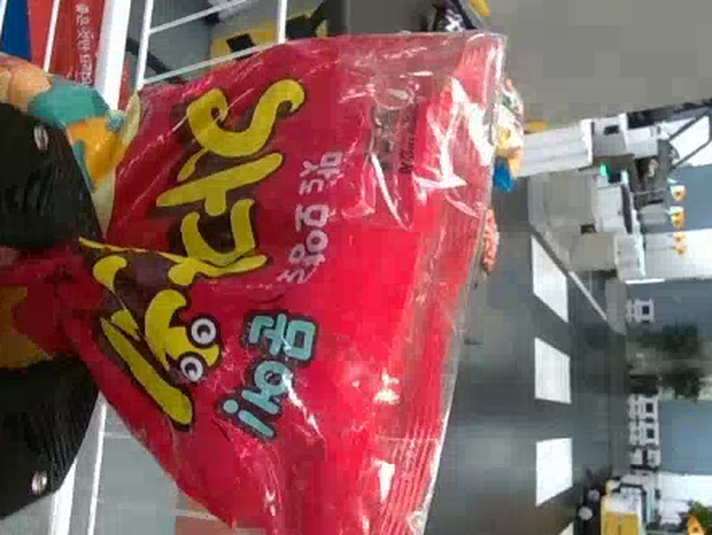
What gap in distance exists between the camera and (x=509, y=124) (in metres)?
1.358

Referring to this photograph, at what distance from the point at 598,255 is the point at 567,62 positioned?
519.4cm

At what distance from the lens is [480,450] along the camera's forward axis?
154.76 inches

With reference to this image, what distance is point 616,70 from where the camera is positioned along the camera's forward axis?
1.756m

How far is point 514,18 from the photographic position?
5.193 feet

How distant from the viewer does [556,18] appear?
157.8 cm

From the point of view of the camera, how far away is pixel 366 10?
104.6 cm

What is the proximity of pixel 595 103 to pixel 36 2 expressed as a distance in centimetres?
186.4

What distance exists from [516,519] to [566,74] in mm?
3560

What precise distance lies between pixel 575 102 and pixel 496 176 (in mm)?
629

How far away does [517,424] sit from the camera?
465.8 cm

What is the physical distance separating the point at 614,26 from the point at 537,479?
413.0cm

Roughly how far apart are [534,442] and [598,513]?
1919 mm

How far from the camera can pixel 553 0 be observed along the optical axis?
152.9 centimetres

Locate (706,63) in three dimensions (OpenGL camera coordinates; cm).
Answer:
(89.8, 52.3, -171.0)

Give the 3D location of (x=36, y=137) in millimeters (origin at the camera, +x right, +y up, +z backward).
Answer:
(-68, 28, -132)

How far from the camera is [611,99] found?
1888mm

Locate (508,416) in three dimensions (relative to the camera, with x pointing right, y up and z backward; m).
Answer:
(1.066, -1.055, -4.480)
